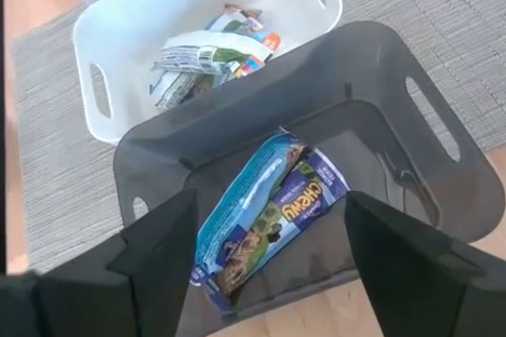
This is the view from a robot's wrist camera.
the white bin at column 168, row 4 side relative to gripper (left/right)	left
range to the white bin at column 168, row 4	333 millimeters
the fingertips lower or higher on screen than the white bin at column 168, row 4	lower
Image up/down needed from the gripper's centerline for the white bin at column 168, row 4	up
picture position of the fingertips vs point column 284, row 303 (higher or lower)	higher
